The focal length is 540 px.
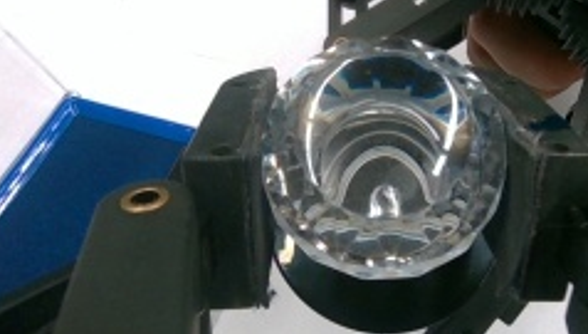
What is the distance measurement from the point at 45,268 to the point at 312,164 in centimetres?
17.1

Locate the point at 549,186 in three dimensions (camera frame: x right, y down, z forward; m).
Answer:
(0.036, 0.003, 0.073)

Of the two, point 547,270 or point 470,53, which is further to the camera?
point 470,53

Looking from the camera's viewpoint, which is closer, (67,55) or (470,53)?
(470,53)

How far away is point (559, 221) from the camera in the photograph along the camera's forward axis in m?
0.075

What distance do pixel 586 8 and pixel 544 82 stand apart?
4.8 cm

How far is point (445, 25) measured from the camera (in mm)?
141

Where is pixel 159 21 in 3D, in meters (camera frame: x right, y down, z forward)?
(-0.077, -0.084, 0.314)

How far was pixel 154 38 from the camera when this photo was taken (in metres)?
0.306

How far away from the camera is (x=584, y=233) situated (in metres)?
0.074

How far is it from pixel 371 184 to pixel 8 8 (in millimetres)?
318

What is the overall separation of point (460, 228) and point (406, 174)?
1.2 cm

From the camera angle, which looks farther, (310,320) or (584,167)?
(310,320)

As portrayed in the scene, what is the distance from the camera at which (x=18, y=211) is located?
0.231 meters

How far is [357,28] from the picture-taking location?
0.141m

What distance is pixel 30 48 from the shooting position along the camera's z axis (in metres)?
0.308

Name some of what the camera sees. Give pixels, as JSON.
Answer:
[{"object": "clear faceted crystal knob", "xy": [384, 159]}]

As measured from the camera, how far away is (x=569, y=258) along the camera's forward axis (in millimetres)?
77
